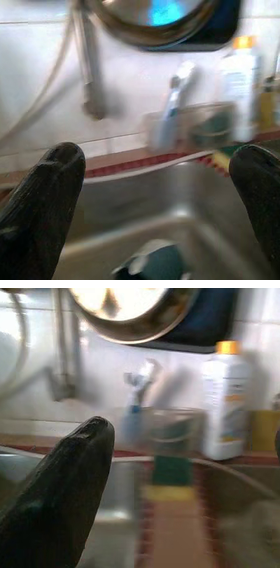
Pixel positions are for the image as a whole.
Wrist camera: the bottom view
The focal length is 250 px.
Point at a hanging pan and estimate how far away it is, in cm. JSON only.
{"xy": [131, 301], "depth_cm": 42.5}
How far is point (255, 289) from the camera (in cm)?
49.3
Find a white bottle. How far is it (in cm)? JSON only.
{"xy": [226, 402], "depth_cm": 45.0}
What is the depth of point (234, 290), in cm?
45.0
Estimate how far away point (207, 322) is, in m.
0.461
